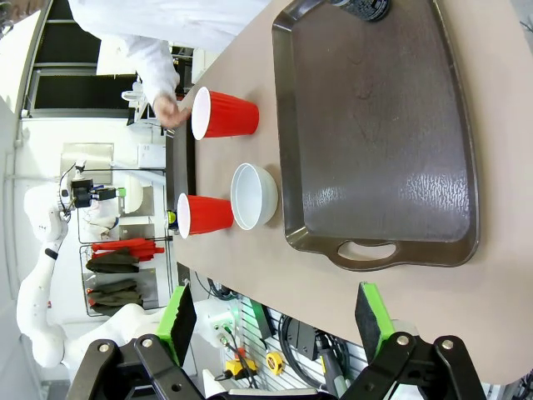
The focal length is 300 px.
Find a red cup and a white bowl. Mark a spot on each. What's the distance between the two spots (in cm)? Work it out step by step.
Red cup: pixel (221, 116), depth ≈ 49.9 cm
White bowl: pixel (263, 204), depth ≈ 46.3 cm
Difference across the image ≈ 16.8 cm
Depth difference = 49.9 − 46.3 = 3.6 cm
Total distance = √(difference across the image² + depth difference²) = √(16.8² + 3.6²) = 17.2 cm
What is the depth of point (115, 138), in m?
3.79
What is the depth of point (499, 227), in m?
0.21
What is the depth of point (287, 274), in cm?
49.1
